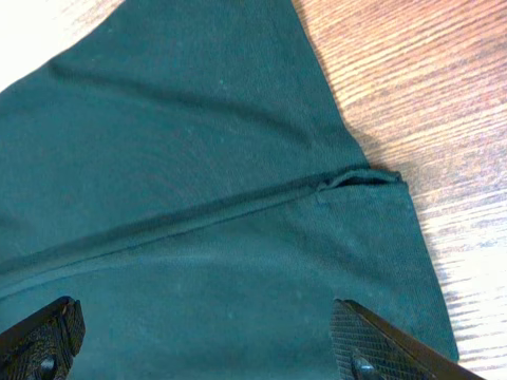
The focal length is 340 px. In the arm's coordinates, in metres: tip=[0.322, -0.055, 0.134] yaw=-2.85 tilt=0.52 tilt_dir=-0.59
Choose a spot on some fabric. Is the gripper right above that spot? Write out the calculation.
Fabric: pixel (154, 188)
Going straight down, the gripper lands at: (281, 233)
Offset right in the image ~ -0.097 m
Offset up in the image ~ 0.028 m
Image right, in the arm's axes = (cos(yaw), sin(yaw)) = (cos(-2.85), sin(-2.85)) = (-0.958, -0.287)
Image up, in the arm's axes = (-sin(yaw), cos(yaw)) = (0.287, -0.958)
Move = offset right * image right + offset up * image up = -0.097 * (-0.958, -0.287) + 0.028 * (0.287, -0.958) = (0.101, 0.001) m
Goal = tip + move = (0.322, -0.055) + (0.101, 0.001) = (0.423, -0.054) m
Distance to move = sqrt(0.101**2 + 0.001**2) = 0.101 m
Lined up (within 0.02 m)? 0.101 >= 0.02, so no
